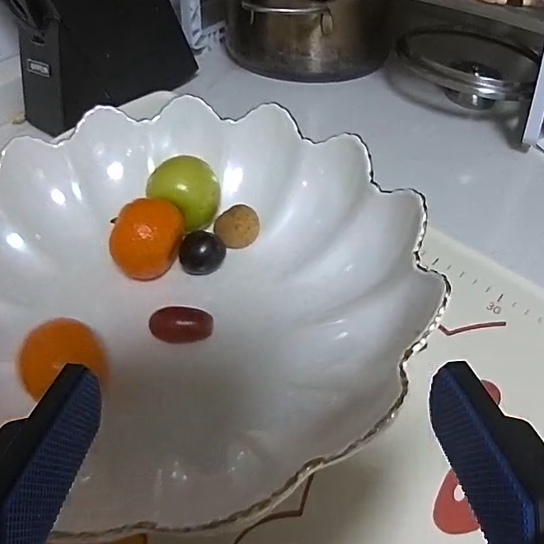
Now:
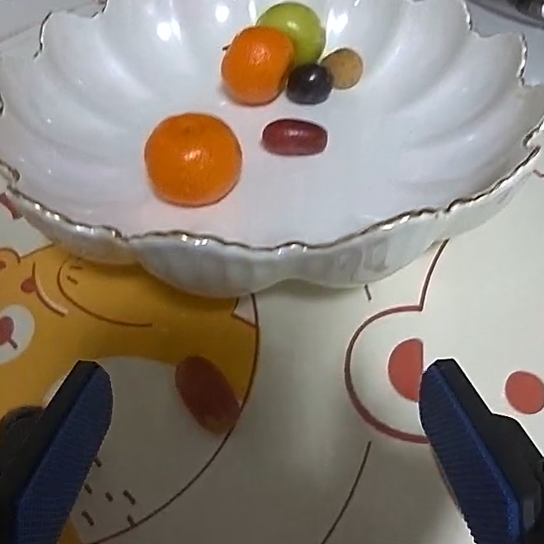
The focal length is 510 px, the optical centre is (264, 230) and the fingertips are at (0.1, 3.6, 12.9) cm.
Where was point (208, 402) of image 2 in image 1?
out of view
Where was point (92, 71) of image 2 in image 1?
out of view
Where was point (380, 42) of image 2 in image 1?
[277, 194]
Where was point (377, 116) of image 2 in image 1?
[270, 284]
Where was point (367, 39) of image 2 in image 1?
[263, 192]
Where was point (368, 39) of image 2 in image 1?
[264, 191]
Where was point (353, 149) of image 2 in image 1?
[239, 331]
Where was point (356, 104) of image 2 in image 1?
[250, 268]
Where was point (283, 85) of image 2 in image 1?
[174, 257]
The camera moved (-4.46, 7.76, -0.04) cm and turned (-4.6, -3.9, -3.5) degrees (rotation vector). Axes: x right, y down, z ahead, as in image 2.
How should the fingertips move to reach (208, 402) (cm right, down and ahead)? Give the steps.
Match in image 1: out of view, so can't triangulate
Depth by eye ≈ 18.3 cm
Right of the camera ≈ -2.1 cm
Down from the camera ≈ 6.5 cm
Offset = (right, down, depth) − fingertips = (-2.1, 6.5, 18.3) − (0.1, 3.6, 12.9) = (-2.2, 2.9, 5.4) cm
Would the fingertips close on that exact spot? no
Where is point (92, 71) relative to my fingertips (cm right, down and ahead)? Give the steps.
Match in image 1: out of view, so can't triangulate
Depth by eye ≈ 29.8 cm
Right of the camera ≈ -10.9 cm
Down from the camera ≈ -10.0 cm
Offset = (right, down, depth) − fingertips = (-10.9, -10.0, 29.8) − (0.1, 3.6, 12.9) = (-11.0, -13.6, 16.9) cm
Would the fingertips close on that exact spot? no
